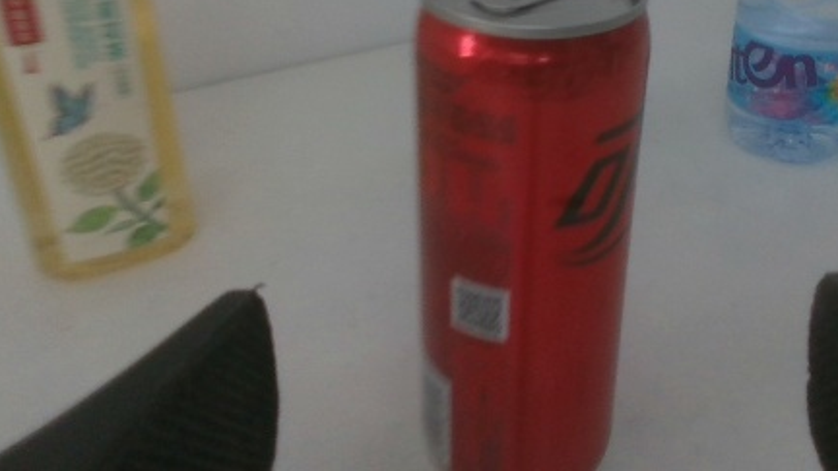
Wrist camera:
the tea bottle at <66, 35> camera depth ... 29.5 cm.
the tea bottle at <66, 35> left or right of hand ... Left.
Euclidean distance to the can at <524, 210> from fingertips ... 8.1 cm.
